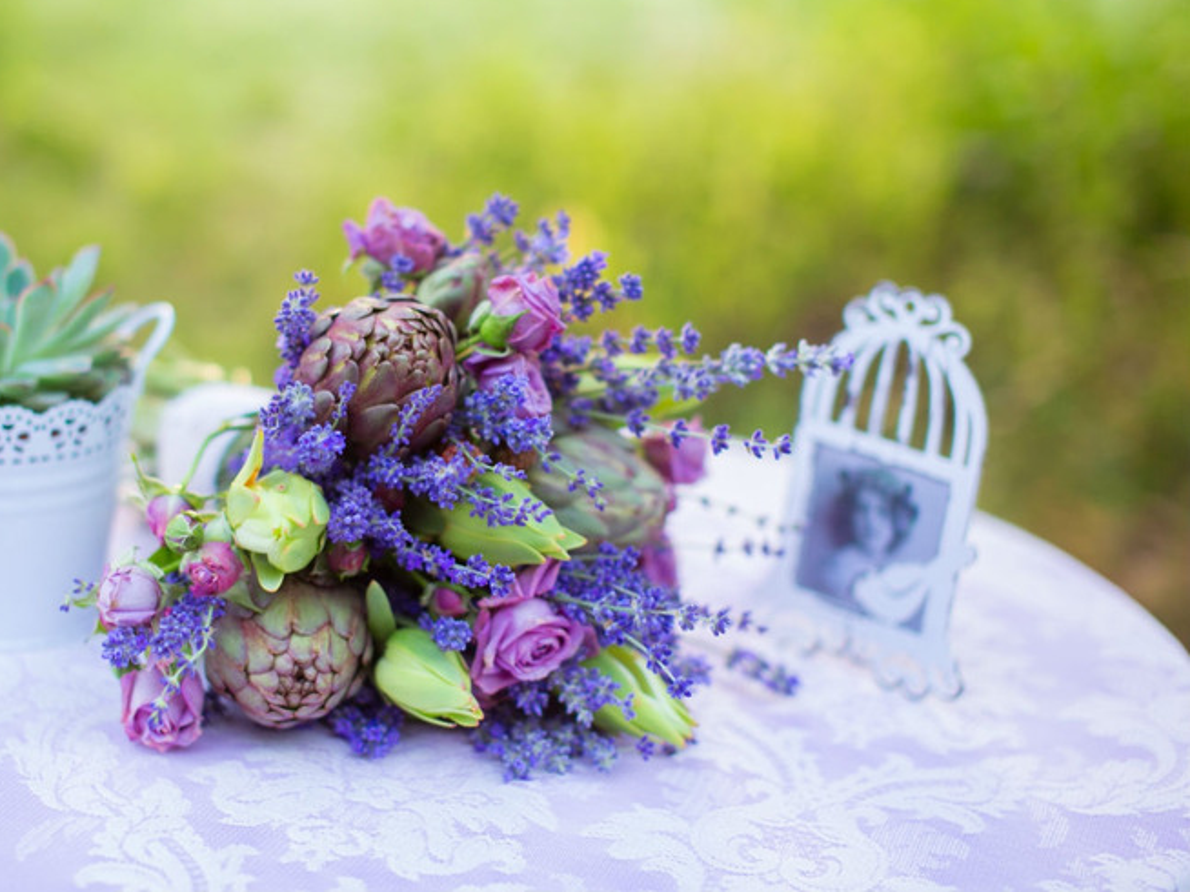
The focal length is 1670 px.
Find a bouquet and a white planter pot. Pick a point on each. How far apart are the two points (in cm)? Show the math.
Bouquet: at (444, 512), depth ≈ 69.5 cm
White planter pot: at (4, 503), depth ≈ 74.6 cm
Offset across the image ≈ 19.8 cm
Depth offset = 74.6 − 69.5 = 5.1 cm
Total distance = √(offset across the image² + depth offset²) = √(19.8² + 5.1²) = 20.4 cm
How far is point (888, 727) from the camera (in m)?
0.74
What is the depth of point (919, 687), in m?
0.77
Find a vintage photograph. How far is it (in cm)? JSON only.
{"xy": [872, 537], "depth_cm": 79.8}
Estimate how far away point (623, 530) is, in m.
0.72
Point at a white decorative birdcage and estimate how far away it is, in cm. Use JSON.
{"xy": [905, 481], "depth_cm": 78.5}
